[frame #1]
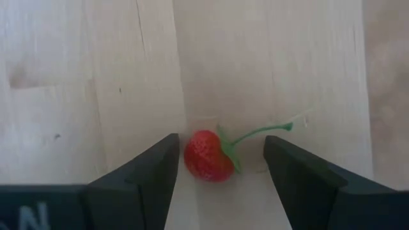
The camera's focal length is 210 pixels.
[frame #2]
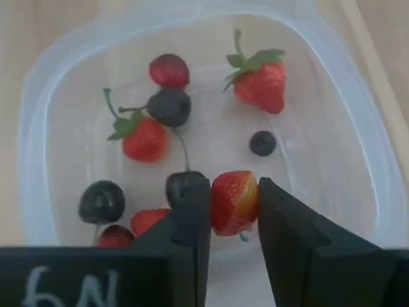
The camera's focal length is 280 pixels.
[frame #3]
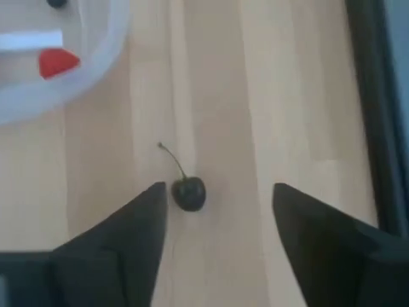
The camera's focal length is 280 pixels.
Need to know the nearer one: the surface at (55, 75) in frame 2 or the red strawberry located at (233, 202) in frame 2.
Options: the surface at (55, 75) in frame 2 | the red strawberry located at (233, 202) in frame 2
the red strawberry located at (233, 202) in frame 2
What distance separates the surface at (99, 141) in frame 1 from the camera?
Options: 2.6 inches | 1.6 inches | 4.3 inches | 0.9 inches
4.3 inches
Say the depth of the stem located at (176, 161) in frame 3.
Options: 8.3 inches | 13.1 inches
8.3 inches
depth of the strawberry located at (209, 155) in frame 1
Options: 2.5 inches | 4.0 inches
4.0 inches
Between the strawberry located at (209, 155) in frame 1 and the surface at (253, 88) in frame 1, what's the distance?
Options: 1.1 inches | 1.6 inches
1.6 inches
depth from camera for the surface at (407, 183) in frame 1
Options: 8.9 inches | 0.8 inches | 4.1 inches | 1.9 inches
4.1 inches
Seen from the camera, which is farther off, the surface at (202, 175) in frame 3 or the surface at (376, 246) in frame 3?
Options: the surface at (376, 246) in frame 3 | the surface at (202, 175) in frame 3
the surface at (202, 175) in frame 3
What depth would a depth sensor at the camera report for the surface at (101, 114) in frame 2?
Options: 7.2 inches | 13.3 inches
7.2 inches
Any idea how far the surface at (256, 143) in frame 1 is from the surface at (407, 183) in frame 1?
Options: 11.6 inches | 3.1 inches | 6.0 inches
3.1 inches
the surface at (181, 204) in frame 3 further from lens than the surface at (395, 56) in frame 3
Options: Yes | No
No
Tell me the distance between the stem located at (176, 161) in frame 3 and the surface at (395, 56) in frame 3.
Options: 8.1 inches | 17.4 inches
8.1 inches
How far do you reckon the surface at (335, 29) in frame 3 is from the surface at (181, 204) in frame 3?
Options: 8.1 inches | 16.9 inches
8.1 inches
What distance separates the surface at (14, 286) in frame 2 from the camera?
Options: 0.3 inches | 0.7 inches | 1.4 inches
1.4 inches
